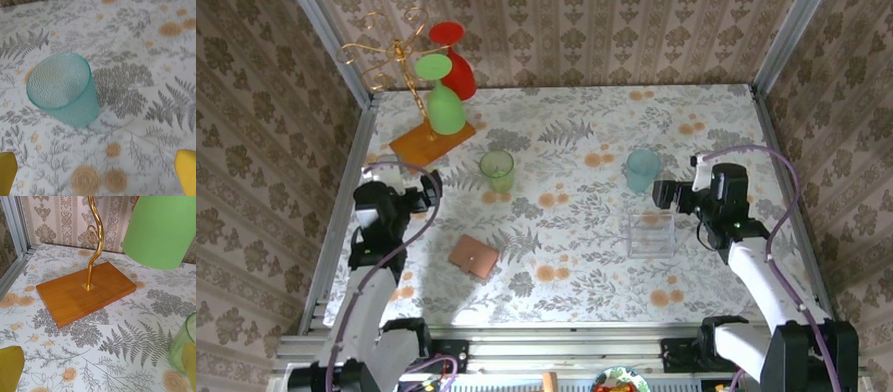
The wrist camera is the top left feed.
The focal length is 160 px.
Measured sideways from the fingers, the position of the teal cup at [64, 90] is 2 inches to the left.
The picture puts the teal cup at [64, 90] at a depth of 10 inches.
